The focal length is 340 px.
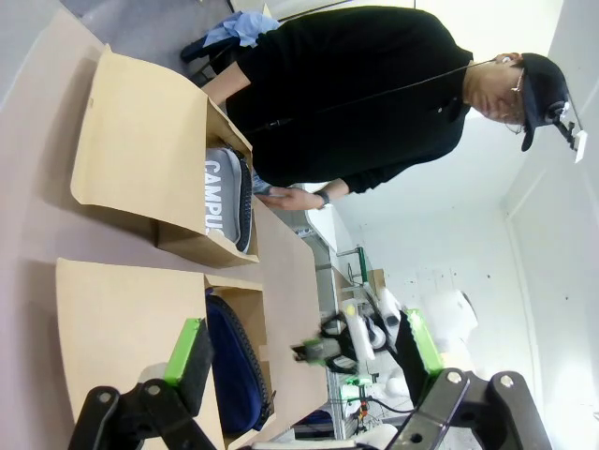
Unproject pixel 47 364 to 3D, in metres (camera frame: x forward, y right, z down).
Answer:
(0.245, -0.245, 0.130)

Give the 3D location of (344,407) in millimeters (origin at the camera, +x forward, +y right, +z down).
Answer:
(1854, 275, 1072)

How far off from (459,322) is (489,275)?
3.28 meters

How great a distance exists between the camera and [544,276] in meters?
2.76

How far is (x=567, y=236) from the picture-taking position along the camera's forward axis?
2.37 m

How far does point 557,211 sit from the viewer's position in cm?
252.9

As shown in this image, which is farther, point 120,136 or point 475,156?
point 475,156

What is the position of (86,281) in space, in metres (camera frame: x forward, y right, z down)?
(0.270, -0.198, 0.048)

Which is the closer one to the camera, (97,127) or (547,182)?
(97,127)

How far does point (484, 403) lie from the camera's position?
0.08 meters

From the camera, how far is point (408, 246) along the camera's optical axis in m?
3.82

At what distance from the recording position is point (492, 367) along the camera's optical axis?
2.86 metres

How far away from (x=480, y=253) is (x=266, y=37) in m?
3.56

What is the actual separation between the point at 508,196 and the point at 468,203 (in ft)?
1.72

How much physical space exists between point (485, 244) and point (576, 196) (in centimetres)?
137.9

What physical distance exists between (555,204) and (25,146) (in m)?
3.54

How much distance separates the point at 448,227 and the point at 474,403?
4.04 metres

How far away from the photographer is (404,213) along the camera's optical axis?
3.92 m

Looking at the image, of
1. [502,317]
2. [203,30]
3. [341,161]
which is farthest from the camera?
[502,317]

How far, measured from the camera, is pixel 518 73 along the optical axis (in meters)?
0.57

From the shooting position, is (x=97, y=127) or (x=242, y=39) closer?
(x=97, y=127)

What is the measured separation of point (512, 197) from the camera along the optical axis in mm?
3413

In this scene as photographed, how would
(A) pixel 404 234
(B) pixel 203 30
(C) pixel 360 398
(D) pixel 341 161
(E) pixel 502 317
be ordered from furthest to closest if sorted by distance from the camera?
1. (A) pixel 404 234
2. (E) pixel 502 317
3. (B) pixel 203 30
4. (C) pixel 360 398
5. (D) pixel 341 161
